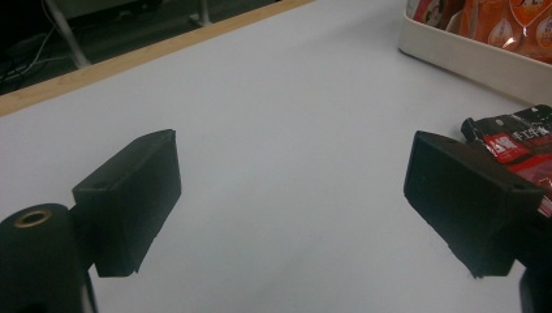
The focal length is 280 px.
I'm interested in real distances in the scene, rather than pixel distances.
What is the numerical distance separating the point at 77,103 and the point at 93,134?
6.1cm

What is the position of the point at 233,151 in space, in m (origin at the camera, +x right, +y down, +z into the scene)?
(-0.041, -0.005, 0.276)

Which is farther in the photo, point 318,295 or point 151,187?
point 318,295

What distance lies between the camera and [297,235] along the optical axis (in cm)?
22.2

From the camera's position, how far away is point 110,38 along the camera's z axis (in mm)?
1686

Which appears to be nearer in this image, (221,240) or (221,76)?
(221,240)

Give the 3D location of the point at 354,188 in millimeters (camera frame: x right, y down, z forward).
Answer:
(71, 28, 254)

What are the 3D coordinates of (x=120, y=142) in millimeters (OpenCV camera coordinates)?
(-154, -14, 279)

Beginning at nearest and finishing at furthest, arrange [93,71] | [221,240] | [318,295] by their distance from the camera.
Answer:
[318,295]
[221,240]
[93,71]

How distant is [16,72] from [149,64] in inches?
62.38

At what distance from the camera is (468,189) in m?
0.073

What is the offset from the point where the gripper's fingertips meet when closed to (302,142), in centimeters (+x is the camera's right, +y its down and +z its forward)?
(2.2, -1.0, 18.0)

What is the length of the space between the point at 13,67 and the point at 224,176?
6.020 feet

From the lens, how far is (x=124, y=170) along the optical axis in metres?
0.069

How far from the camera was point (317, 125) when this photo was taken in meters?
0.305

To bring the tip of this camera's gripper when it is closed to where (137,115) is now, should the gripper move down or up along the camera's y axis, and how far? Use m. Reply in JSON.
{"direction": "up", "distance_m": 0.040}

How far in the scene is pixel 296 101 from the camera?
33.1cm

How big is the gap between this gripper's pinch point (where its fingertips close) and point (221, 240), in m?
0.137

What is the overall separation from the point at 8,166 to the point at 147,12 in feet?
6.669

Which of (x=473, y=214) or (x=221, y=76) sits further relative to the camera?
(x=221, y=76)

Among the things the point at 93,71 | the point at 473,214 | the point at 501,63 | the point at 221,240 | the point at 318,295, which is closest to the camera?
the point at 473,214

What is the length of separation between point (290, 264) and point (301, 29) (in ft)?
1.219

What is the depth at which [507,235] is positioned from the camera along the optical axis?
0.218ft

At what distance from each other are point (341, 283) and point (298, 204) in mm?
70

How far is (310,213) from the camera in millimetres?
236

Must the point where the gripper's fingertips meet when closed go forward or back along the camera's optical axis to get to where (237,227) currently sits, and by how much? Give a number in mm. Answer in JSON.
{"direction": "forward", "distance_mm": 117}

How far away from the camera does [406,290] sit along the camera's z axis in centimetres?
19.9
